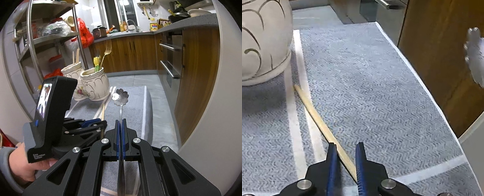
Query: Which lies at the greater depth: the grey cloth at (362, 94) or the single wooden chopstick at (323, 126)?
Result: grey cloth
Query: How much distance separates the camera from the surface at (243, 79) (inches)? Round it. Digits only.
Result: 6
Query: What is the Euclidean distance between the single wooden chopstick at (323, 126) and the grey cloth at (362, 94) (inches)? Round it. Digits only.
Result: 2
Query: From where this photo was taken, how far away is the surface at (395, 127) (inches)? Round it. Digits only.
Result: 6
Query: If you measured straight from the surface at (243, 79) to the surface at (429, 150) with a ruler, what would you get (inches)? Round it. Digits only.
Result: 7
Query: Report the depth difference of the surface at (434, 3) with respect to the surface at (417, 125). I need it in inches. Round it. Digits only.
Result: 12
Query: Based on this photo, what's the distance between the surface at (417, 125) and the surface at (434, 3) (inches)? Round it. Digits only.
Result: 17
